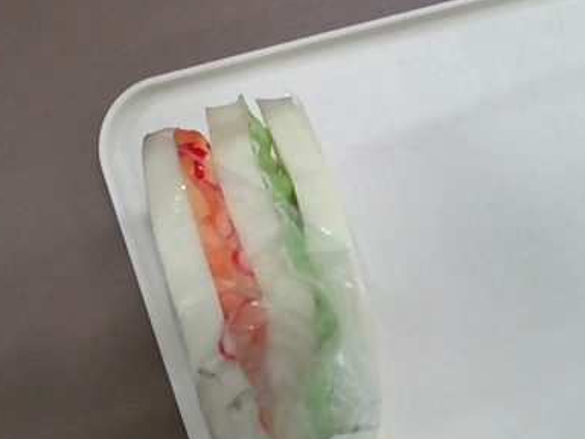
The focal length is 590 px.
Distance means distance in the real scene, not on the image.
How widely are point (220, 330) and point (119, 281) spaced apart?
0.189 meters

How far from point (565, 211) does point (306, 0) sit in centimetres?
16.7

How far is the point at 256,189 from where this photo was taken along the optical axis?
0.445ft

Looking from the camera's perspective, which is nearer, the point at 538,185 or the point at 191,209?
the point at 191,209

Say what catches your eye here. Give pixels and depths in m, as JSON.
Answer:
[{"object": "sandwich", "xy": [262, 333], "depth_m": 0.121}]

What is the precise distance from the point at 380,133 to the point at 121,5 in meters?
0.137

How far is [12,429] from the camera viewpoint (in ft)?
0.992

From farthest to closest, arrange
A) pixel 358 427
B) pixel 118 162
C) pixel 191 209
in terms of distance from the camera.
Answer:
pixel 118 162
pixel 191 209
pixel 358 427

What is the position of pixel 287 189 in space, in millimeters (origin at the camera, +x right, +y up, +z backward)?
(-1, 7, -139)

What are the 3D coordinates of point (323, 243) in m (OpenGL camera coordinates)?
(0.007, -0.005, -0.130)

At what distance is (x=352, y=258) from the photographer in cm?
13.0

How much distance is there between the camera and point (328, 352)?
119 mm

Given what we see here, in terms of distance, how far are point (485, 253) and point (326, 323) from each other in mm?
195

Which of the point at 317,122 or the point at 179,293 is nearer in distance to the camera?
the point at 179,293

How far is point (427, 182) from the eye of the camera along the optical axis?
292 millimetres

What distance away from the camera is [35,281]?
299mm

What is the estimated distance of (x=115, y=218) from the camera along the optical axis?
0.296 meters

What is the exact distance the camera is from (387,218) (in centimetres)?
29.3
